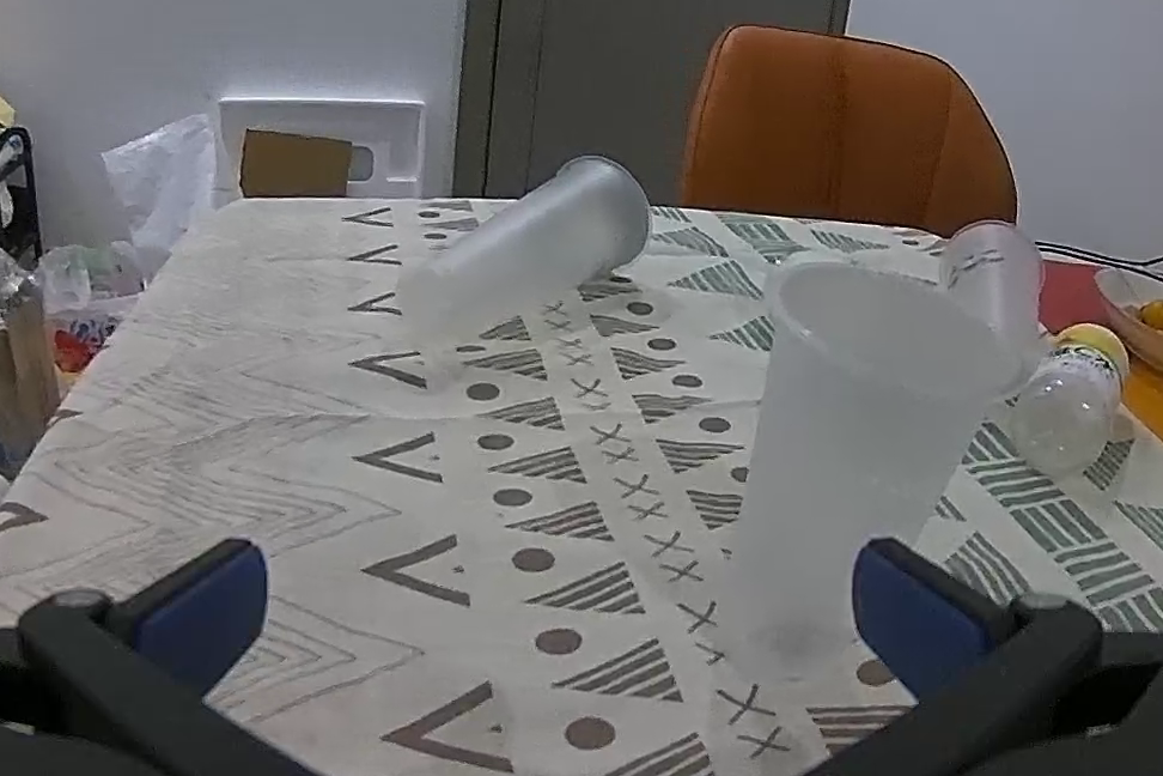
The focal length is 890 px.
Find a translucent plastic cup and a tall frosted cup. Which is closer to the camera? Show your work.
Translucent plastic cup: pixel (851, 447), depth: about 26.5 cm
Tall frosted cup: pixel (525, 255), depth: about 54.7 cm
Compare the depths: 26.5 < 54.7
Answer: translucent plastic cup
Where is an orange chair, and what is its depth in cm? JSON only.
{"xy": [851, 135], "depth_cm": 108.0}
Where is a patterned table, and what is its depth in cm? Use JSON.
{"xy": [286, 399], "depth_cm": 46.0}
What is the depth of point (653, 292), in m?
0.63
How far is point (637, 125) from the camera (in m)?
2.00
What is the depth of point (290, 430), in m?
0.44
